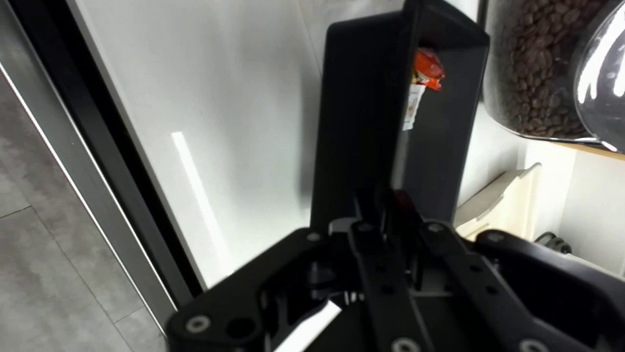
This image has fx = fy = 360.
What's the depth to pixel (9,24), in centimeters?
That's 17.9 cm.
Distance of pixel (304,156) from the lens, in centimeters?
Depth: 25.2 cm.
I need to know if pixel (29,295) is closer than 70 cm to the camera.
no
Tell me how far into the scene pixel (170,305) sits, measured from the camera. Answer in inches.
That's 11.4 in.
